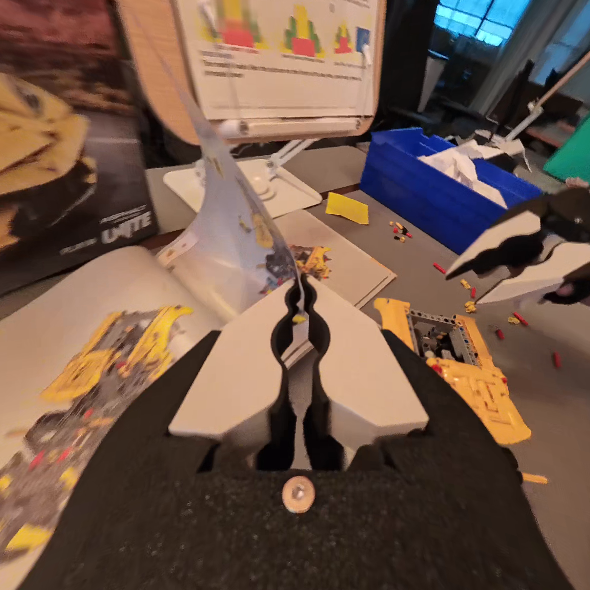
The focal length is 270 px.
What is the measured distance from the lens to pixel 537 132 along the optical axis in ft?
6.640

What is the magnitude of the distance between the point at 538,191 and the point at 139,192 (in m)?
0.673

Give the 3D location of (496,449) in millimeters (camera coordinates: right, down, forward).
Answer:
(45, 34, 58)

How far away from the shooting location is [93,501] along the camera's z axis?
5.2cm

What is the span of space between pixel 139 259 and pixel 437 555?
0.293 meters

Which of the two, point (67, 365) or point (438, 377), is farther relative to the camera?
point (67, 365)

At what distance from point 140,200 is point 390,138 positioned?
482 mm

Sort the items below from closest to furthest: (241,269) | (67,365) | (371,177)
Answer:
(67,365) < (241,269) < (371,177)

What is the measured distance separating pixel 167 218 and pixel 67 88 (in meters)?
0.166

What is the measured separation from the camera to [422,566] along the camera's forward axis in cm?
4.0

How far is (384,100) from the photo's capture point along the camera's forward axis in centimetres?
117.2

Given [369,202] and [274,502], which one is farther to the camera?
[369,202]

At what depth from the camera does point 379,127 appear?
1.078 meters

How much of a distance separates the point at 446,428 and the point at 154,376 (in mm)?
200

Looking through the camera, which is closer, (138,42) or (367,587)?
(367,587)

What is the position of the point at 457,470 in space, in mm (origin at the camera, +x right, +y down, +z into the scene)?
(34, 37, 54)

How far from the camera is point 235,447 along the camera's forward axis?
63mm

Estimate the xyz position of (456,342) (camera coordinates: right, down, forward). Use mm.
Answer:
(174, 52, 286)

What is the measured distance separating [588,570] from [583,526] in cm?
3.1

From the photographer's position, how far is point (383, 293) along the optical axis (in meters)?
0.368

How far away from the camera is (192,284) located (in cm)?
28.5

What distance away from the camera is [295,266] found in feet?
0.458

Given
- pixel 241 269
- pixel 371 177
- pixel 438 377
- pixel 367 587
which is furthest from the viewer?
pixel 371 177
